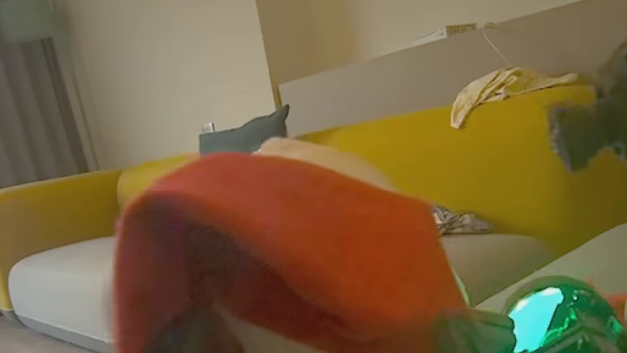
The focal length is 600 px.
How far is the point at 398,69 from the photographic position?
195.8 centimetres

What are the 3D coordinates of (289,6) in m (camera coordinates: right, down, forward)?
(-0.095, -0.665, 2.505)

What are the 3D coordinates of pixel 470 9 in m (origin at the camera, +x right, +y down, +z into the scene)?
(0.517, -0.546, 2.054)

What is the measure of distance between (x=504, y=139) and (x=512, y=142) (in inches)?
0.92

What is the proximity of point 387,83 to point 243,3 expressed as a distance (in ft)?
2.567

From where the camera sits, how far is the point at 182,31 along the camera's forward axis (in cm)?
276.7

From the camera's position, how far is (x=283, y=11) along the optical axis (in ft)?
8.139

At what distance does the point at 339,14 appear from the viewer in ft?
8.026

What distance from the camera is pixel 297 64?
8.245 ft

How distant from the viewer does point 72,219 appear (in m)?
2.773

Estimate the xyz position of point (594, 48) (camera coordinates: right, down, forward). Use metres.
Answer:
(0.712, -0.323, 1.548)

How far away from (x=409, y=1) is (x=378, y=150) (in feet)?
2.417

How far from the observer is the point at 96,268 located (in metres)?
1.963

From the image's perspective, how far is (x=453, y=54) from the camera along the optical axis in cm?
182.4

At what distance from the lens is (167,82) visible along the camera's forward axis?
2.939 meters

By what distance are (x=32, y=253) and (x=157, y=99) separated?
0.932 m
